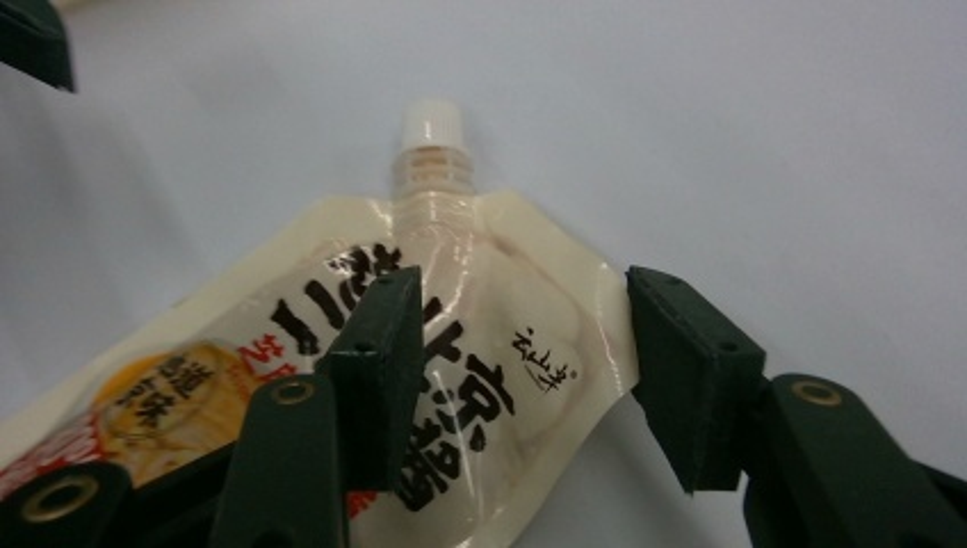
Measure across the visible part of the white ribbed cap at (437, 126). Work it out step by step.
Real size ≈ 1.5 cm
Edges: (404, 126), (461, 126)
Apparent size = 461 − 404 = 57 px
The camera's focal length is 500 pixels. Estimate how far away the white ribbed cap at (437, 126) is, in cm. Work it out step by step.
Distance from the camera = focal length × real size / apparent size = 500 × 1.5 / 57 = 13.2 cm
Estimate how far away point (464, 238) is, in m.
0.12
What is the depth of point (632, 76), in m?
0.15
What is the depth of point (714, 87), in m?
0.15
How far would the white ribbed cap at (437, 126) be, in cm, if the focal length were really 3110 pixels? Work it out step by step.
Distance from the camera = focal length × real size / apparent size = 3110 × 1.5 / 57 = 81.8 cm
